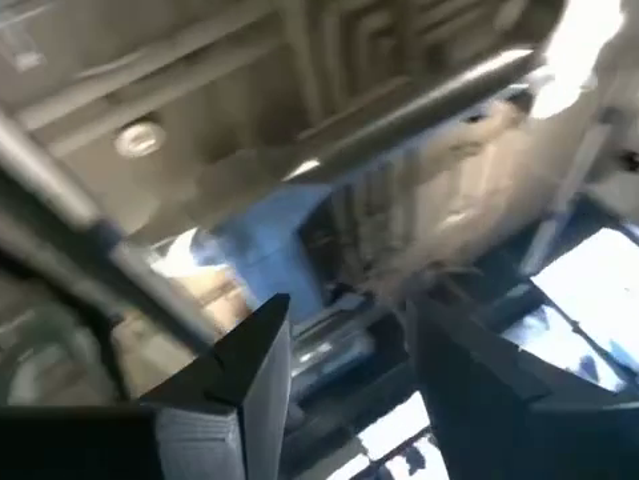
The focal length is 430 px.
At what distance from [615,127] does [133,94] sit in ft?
9.97

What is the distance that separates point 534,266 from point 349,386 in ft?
7.14

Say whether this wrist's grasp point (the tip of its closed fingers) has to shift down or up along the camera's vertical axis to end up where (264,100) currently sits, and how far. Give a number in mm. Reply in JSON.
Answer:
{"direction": "up", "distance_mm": 521}

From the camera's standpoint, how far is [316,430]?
424.3 centimetres

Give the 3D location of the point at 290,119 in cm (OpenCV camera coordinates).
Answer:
(-11.1, -46.8, 168.7)

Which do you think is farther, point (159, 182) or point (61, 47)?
point (159, 182)

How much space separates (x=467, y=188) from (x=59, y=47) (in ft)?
8.07

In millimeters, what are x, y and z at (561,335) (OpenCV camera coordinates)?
(2318, 913, 4129)

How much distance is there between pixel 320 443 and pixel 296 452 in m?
0.26

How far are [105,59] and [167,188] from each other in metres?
0.54

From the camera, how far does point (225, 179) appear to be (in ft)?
5.85

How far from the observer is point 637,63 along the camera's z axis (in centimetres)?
243.7

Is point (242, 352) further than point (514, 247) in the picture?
No

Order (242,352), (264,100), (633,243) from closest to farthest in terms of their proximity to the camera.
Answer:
1. (242,352)
2. (264,100)
3. (633,243)

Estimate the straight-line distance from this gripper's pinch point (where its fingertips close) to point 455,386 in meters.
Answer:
0.03

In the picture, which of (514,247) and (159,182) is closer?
(159,182)

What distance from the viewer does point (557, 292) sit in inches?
164.72

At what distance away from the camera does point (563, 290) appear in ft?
13.66

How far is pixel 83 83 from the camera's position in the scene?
49.85 inches

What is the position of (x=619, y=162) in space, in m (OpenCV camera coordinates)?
(2.368, -0.614, 3.385)

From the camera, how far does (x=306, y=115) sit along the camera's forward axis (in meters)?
1.70

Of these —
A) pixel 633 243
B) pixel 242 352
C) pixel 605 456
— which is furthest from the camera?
pixel 633 243

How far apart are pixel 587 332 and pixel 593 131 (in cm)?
206.7

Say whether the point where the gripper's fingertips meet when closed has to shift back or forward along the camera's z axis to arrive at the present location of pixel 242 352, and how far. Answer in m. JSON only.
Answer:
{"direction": "back", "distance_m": 0.036}

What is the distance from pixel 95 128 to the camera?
139.0cm

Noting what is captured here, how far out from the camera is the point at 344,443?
4142 millimetres

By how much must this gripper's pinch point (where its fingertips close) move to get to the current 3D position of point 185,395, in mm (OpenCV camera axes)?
(-29, 3, -49)
